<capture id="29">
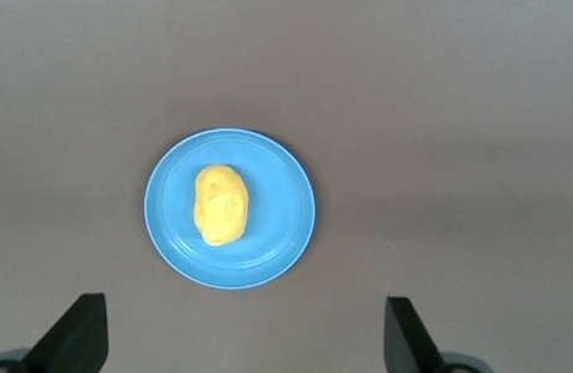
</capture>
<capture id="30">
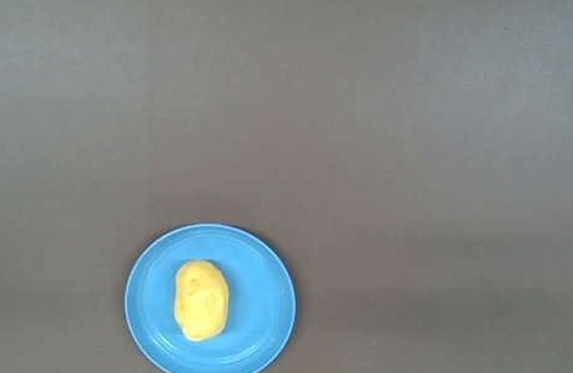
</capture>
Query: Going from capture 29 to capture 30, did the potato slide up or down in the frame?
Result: Down.
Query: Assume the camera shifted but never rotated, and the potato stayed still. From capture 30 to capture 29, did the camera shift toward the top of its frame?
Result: No.
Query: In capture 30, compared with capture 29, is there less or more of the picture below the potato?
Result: Less.
